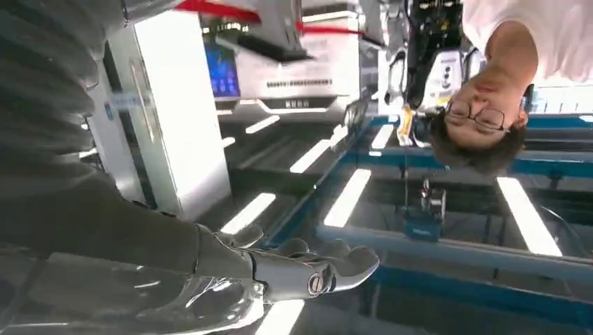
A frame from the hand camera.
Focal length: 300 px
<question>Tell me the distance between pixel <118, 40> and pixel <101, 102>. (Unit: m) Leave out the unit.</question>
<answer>0.76</answer>
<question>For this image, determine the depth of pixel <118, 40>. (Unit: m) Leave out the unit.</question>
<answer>2.88</answer>
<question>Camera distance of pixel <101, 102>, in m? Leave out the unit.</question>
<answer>3.25</answer>
